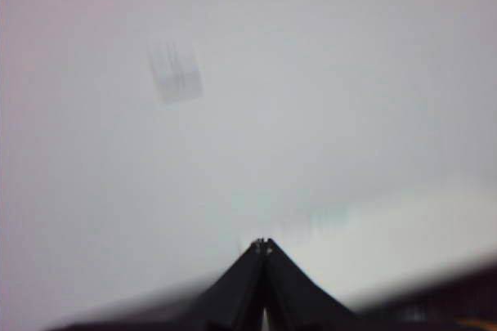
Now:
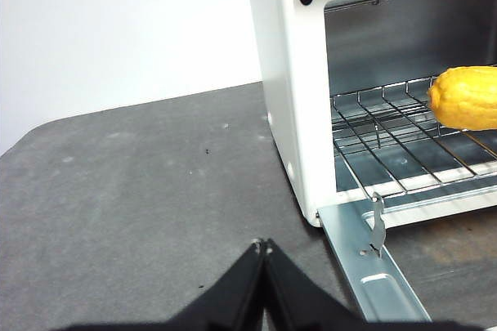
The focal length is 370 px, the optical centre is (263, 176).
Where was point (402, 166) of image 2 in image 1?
out of view
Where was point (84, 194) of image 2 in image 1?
out of view
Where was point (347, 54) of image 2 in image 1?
hidden
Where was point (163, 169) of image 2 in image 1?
out of view
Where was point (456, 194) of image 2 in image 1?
out of view
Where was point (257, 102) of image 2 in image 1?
hidden
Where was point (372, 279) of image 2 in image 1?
out of view
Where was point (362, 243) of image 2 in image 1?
out of view
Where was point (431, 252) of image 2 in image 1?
out of view
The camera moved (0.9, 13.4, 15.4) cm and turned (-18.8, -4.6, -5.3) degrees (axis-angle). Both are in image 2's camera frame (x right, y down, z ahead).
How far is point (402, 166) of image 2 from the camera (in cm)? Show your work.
Match in image 1: out of view, so can't triangulate
Estimated depth ≈ 37.6 cm
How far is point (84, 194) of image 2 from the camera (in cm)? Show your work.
Match in image 1: out of view, so can't triangulate
Estimated depth ≈ 44.0 cm
